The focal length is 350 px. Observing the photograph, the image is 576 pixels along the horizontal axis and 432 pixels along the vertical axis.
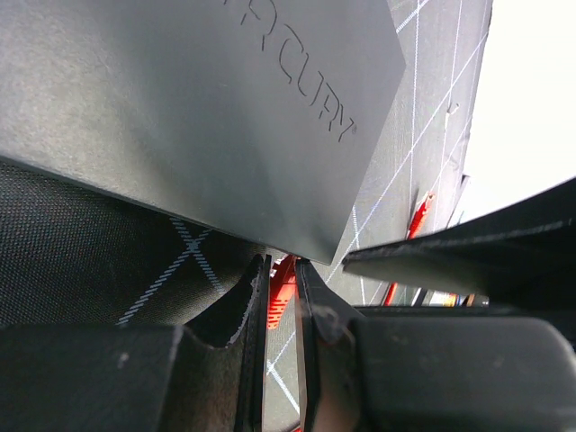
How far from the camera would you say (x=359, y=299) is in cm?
29.5

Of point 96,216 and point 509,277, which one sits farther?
point 509,277

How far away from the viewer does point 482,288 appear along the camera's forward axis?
0.515 ft

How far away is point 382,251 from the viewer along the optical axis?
0.152 meters

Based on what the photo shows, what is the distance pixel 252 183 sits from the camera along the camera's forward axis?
9.1cm

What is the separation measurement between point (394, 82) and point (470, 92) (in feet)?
1.104

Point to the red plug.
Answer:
(281, 290)

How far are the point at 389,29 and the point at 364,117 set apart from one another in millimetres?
34

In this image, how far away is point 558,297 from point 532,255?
2.4 cm

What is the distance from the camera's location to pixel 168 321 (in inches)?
4.74

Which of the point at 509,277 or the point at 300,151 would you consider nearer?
the point at 300,151

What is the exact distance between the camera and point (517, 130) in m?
0.535

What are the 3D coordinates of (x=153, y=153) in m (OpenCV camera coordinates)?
(-0.025, -0.012, 0.065)

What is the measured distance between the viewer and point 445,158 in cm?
41.5

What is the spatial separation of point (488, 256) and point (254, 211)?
0.315 feet

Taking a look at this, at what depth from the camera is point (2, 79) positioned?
4.5cm

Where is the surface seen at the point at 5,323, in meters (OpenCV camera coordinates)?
(-0.063, 0.024, 0.078)

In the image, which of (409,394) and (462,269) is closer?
(409,394)
